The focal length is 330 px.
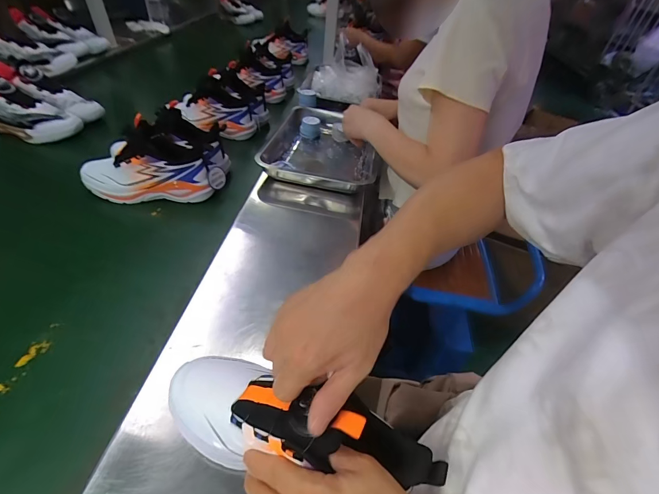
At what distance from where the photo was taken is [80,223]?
61.3cm

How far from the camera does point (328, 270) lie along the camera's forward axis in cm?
55.7

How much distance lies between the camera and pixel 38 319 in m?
0.471

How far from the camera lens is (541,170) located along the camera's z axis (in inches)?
11.56

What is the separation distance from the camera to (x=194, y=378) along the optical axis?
1.113 ft

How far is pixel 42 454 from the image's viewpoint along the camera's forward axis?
0.356 m

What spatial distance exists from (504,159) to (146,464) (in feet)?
1.567

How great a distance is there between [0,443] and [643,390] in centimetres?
57.7

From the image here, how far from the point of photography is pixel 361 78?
98.3 cm

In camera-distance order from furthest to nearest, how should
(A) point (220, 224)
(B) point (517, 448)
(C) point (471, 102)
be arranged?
(A) point (220, 224) → (C) point (471, 102) → (B) point (517, 448)

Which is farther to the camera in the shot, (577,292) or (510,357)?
(510,357)

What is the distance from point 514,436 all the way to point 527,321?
2.682 ft

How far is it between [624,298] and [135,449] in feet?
1.463

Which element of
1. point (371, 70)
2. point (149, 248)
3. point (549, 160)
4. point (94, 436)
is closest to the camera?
point (549, 160)

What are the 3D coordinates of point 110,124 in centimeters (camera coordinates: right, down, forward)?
(-62.4, -34.9, 92.8)

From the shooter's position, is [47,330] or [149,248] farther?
[149,248]

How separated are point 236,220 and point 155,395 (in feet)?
1.018

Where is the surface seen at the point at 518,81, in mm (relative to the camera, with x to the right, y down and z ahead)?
(308, -270, 530)

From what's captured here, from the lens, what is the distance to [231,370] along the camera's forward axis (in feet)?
1.133

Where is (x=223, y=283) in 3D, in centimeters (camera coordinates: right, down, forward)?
(-16.3, 5.6, 50.1)

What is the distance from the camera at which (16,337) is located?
449 mm

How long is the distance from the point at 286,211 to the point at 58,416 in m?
0.474

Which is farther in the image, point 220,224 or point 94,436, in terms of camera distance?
point 220,224
